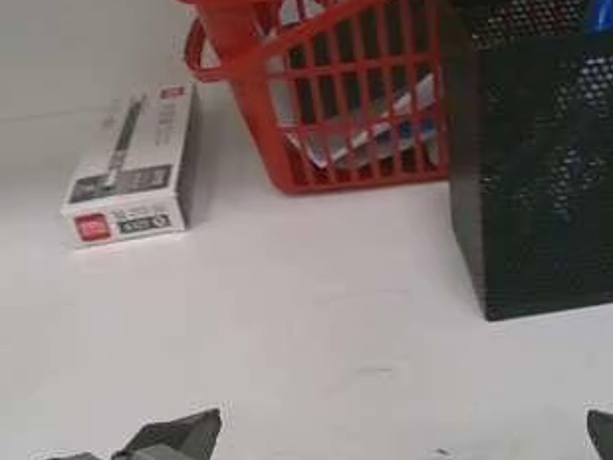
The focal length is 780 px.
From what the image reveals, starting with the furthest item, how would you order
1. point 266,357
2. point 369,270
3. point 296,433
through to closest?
1. point 369,270
2. point 266,357
3. point 296,433

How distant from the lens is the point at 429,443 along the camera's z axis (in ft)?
0.825

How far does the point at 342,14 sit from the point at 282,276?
0.115 metres

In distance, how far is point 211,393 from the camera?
29.0 cm

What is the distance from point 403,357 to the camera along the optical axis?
28.7 cm

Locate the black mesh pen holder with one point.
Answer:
[564,143]

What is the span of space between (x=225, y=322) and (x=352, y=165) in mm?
108

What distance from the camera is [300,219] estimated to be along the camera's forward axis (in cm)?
38.4

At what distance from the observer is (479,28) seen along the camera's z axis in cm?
30.8

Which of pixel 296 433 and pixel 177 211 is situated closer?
pixel 296 433

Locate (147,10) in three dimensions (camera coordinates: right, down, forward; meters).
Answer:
(-0.102, -0.142, 0.514)

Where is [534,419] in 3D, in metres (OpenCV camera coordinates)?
(0.076, 0.063, 0.252)

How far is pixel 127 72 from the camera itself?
53.6 cm

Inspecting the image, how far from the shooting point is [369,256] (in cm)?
34.7

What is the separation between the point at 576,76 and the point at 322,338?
0.137 meters

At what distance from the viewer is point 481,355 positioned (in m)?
0.281

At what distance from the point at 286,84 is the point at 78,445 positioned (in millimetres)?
177

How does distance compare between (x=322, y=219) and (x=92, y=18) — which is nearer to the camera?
(x=322, y=219)
